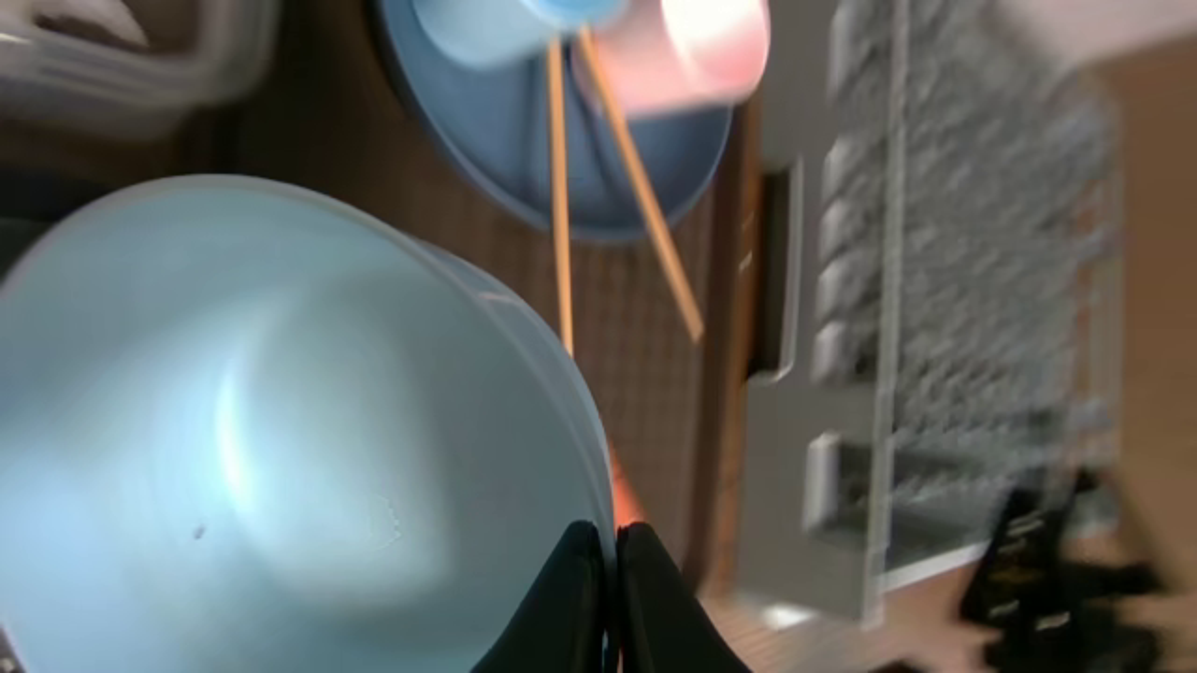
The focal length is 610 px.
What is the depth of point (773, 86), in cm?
43.2
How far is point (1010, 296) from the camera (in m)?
0.65
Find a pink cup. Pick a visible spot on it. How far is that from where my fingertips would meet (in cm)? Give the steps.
Where the fingertips would meet: pixel (597, 553), depth ~ 9.5 cm
Pink cup: pixel (683, 47), depth ~ 26.7 cm
Ahead = object depth - fingertip depth = 26.7 - 9.5 = 17.2 cm
Right of the fingertips ~ 3.6 cm
Down from the fingertips ~ -16.2 cm
Distance = sqrt(ahead**2 + right**2 + down**2) = sqrt(17.2**2 + 3.6**2 + (-16.2)**2) = 23.9 cm
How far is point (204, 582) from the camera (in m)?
0.13
